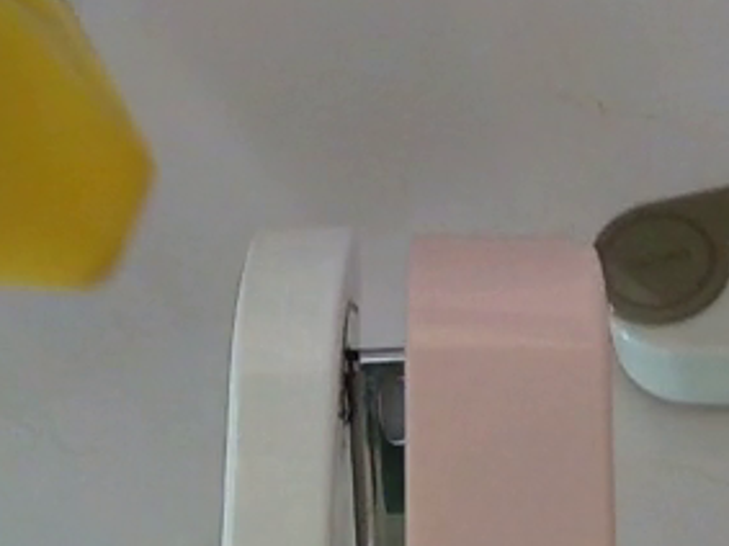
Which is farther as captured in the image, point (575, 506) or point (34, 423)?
point (34, 423)

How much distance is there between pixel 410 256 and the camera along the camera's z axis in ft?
0.266

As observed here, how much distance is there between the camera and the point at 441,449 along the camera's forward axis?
7.4 centimetres

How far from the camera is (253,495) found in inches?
2.87

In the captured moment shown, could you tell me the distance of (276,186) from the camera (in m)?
0.268

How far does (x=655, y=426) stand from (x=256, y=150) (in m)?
0.136

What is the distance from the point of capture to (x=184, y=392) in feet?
0.793

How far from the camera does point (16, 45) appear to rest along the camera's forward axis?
0.321 ft

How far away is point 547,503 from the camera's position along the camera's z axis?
73 mm

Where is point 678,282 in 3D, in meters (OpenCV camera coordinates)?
(0.056, 0.002, 0.179)

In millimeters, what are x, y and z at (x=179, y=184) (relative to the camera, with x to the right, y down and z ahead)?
(-51, -24, 283)

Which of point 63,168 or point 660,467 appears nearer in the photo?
point 63,168

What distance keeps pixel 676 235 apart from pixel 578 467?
0.395ft

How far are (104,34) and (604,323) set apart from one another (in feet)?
0.953

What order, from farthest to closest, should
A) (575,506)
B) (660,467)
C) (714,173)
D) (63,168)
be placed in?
(714,173)
(660,467)
(63,168)
(575,506)

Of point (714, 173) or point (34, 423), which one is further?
point (34, 423)

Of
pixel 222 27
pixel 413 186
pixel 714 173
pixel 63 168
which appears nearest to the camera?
pixel 63 168

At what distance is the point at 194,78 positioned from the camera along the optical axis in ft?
1.002

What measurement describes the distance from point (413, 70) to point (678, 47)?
0.070 meters

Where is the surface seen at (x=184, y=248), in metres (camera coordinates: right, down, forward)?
(-0.047, -0.006, 0.268)

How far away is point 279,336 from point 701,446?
13.5 cm

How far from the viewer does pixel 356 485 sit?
77 mm
